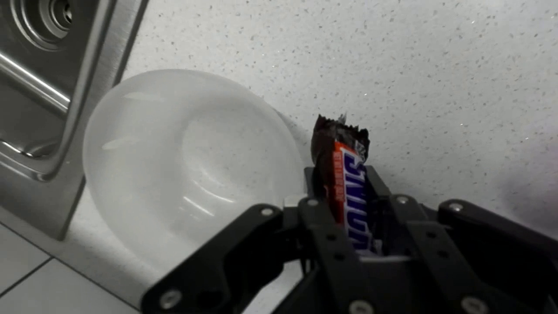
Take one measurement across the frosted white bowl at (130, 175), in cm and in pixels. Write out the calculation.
Actual span ≈ 19.8 cm
Edges: (95, 207), (267, 104)
Apparent span = √((267 - 95)² + (207 - 104)²) = 200 px
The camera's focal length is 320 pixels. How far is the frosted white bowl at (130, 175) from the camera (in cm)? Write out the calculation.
Distance from the camera = focal length × actual span / apparent span = 320 × 19.8 / 200 = 31.7 cm
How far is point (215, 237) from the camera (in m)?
0.11
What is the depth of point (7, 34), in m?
0.36
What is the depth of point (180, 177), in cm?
35.6
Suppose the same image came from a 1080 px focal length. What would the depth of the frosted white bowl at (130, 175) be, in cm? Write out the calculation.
Distance from the camera = focal length × actual span / apparent span = 1080 × 19.8 / 200 = 106.9 cm
